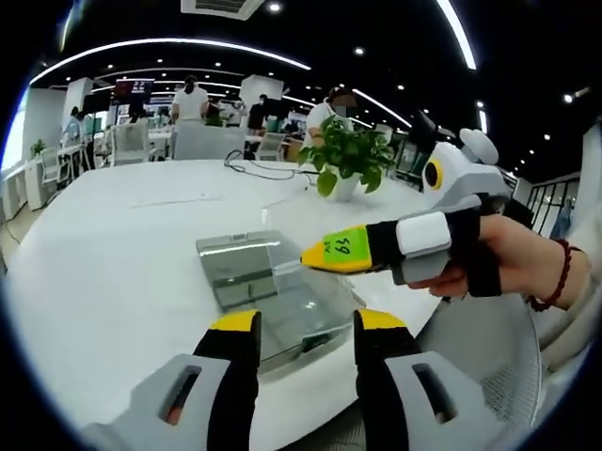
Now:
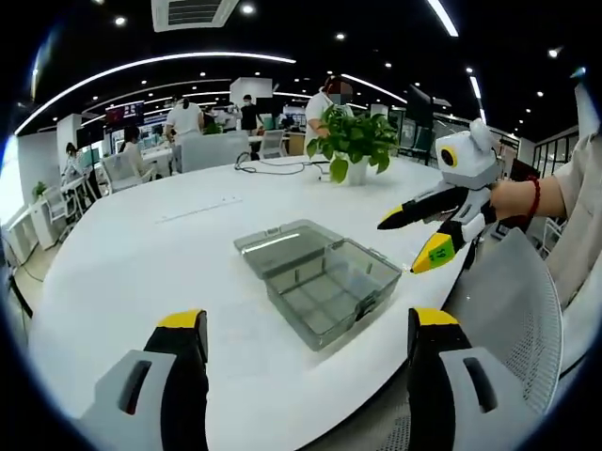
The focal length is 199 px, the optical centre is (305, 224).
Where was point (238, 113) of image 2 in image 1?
[244, 110]
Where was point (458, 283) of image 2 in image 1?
[431, 324]
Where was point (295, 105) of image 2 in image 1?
[302, 112]
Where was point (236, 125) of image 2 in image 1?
[240, 122]
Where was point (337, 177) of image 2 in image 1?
[323, 190]
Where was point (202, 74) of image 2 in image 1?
[217, 64]
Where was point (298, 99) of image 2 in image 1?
[306, 106]
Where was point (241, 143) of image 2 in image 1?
[237, 140]
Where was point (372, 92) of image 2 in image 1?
[379, 112]
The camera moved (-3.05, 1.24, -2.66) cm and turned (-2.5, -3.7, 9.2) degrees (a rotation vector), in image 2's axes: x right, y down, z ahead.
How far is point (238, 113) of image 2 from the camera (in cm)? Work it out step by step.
In image 1: (244, 110)
Lens distortion: too large to triangulate
Depth ≈ 353.1 cm
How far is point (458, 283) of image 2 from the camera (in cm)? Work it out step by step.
In image 1: (431, 324)
Lens distortion: too large to triangulate
Depth ≈ 27.5 cm
